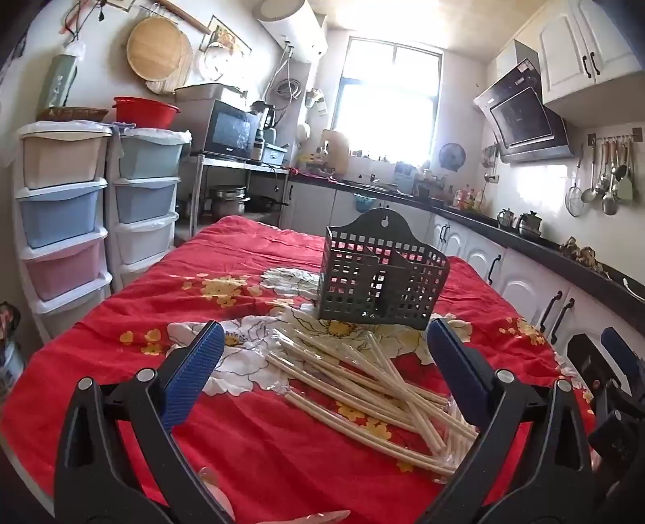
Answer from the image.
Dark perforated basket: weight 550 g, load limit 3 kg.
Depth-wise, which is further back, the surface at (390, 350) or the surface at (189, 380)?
surface at (390, 350)
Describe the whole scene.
A surface covered with a red floral cloth fills the foreground, holding a dark perforated basket and scattered light-coloured sticks, with black gripper jaws on either side. Behind it is a kitchen with white cabinets, a dark countertop, a range hood and a bright window. Stacked plastic drawers and a shelf with a microwave stand on the left.
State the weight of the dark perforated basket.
The dark perforated basket weighs 550 g.
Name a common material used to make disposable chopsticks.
Bamboo
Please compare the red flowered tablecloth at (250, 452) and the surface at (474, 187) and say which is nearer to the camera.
red flowered tablecloth at (250, 452)
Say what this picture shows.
A kitchen seen from a gripper's camera, with a dark perforated basket and a loose pile of pale sticks on a red floral cloth.
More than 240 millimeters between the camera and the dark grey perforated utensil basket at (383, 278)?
yep
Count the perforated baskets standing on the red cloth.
There is one perforated basket on the red cloth.
